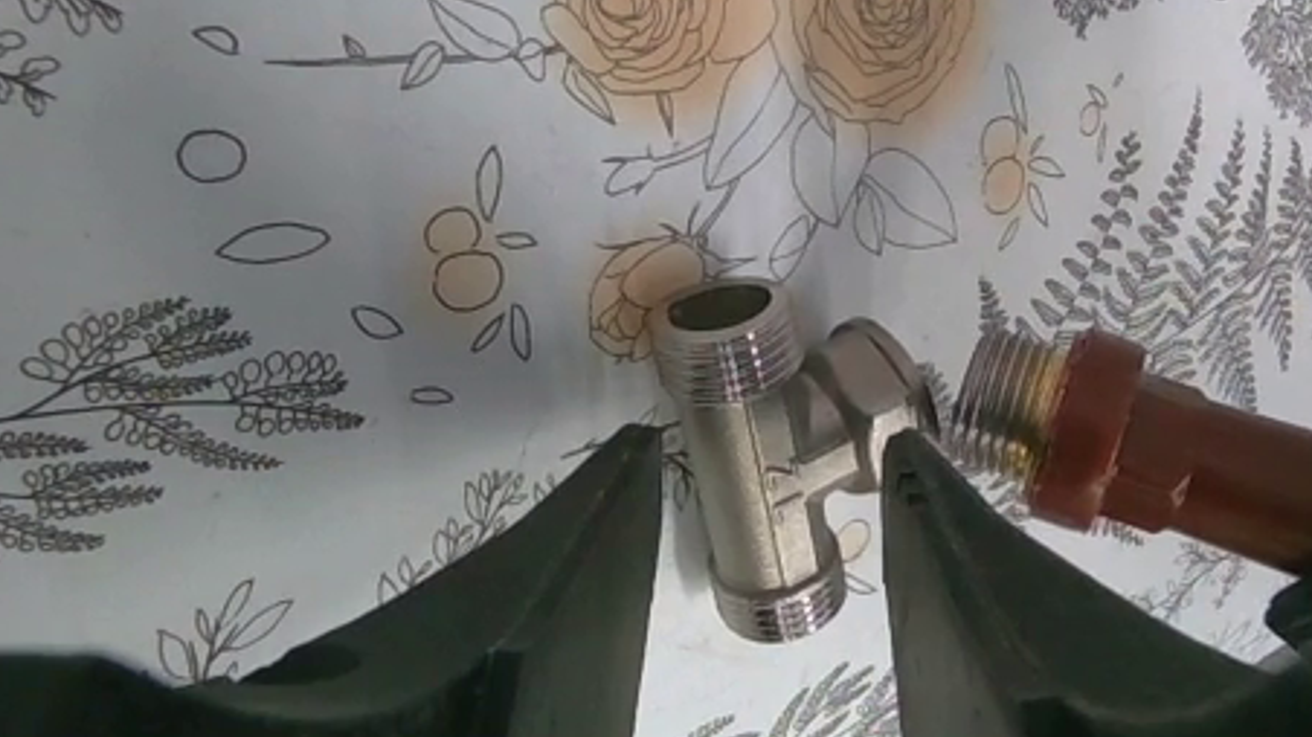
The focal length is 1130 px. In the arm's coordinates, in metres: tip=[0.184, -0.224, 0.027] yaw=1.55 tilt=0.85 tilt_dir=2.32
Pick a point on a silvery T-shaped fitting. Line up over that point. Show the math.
Silvery T-shaped fitting: pixel (790, 425)
Going straight down, the gripper lands at: (747, 439)
Error right in the picture ≈ 0.008 m
Error up in the picture ≈ 0.000 m
Picture right, in the arm's axes = (cos(yaw), sin(yaw)) = (cos(1.55), sin(1.55)) = (0.021, 1.000)
Picture up, in the arm's axes = (-sin(yaw), cos(yaw)) = (-1.000, 0.021)
Move = error right × picture right + error up × picture up = 0.008 × (0.021, 1.000) + 0.000 × (-1.000, 0.021) = (0.000, 0.008) m
Target = tip + move = (0.184, -0.224) + (0.000, 0.008) = (0.184, -0.216) m
Length of the move = √(0.000² + 0.008²) = 0.008 m
Already lined up (within 0.02 m)? 0.008 < 0.02, so yes
